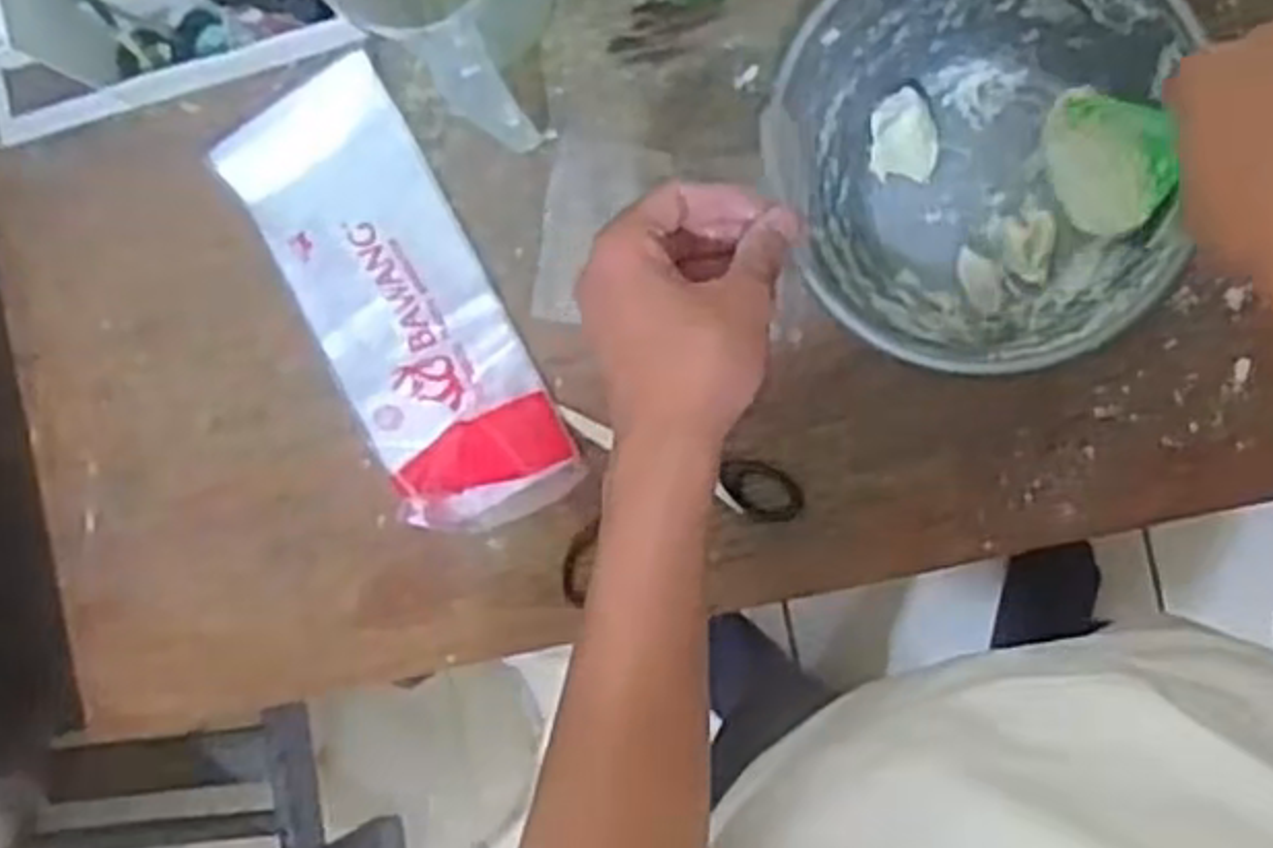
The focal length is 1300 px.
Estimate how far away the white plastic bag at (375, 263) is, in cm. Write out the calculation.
Edges: (282, 96), (516, 518)
True span ~ 26.2 cm
Span in the image = sqrt((516 - 282)**2 + (518 - 96)**2) = 483 px
Depth = focal length * true span / span in the image = 1300 * 26.2 / 483 = 70.5 cm
